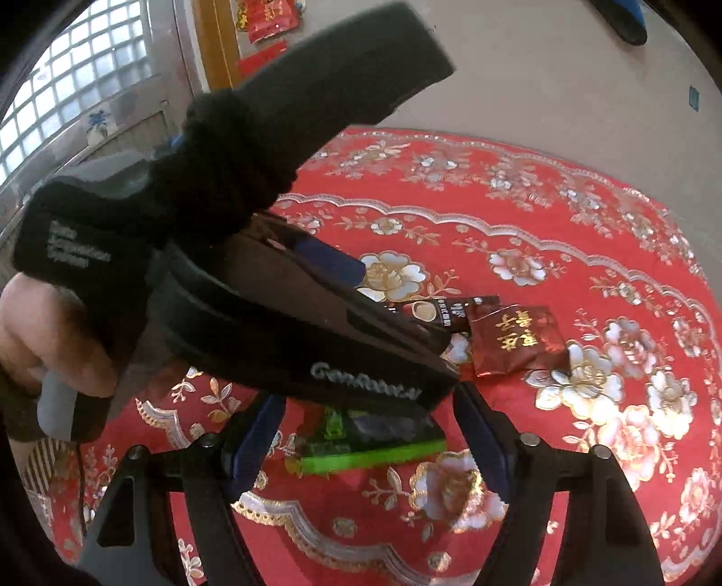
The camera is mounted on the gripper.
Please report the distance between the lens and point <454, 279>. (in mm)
approximately 192 mm
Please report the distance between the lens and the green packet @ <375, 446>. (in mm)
approximately 105 mm
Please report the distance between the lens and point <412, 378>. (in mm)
approximately 77 mm
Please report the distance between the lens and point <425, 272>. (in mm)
approximately 199 mm
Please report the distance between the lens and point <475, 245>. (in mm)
approximately 213 mm
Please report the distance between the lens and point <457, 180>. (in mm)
approximately 294 mm
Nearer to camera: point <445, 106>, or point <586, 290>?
point <586, 290>
